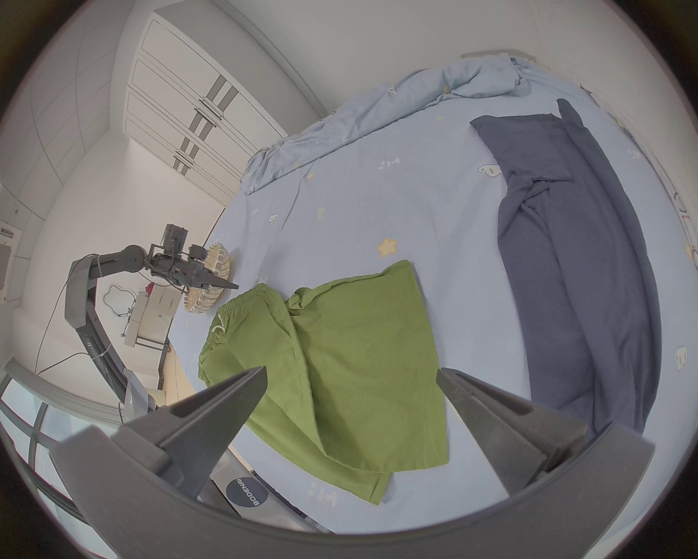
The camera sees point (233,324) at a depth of 36.5 cm.
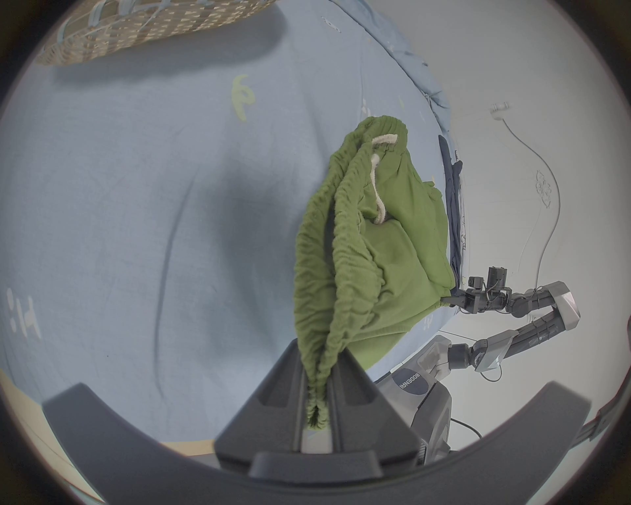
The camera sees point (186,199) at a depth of 8.5 cm.
